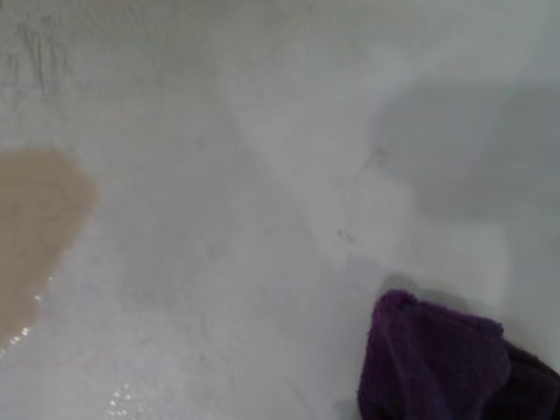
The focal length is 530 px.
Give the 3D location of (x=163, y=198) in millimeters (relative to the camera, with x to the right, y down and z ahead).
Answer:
(-46, -5, 201)

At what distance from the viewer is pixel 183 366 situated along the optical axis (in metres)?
0.19

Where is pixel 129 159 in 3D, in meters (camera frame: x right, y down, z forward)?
(-0.059, -0.020, 0.202)

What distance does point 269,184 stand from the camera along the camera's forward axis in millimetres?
204

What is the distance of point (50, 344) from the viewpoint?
190 mm

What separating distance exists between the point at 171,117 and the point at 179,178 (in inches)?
0.94

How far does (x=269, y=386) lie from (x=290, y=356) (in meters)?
0.01

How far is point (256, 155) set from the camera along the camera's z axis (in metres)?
0.21

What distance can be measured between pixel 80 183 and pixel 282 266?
81 millimetres

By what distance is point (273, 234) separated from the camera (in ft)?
0.66

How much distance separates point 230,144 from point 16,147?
79mm

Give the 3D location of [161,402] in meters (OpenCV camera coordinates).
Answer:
(-0.044, 0.068, 0.190)

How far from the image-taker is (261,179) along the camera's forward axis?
204mm

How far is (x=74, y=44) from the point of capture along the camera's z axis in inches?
8.11

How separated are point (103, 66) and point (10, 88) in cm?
3.5

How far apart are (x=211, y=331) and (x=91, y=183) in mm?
71

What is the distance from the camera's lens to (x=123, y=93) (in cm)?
20.5

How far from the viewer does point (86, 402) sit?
7.42 inches
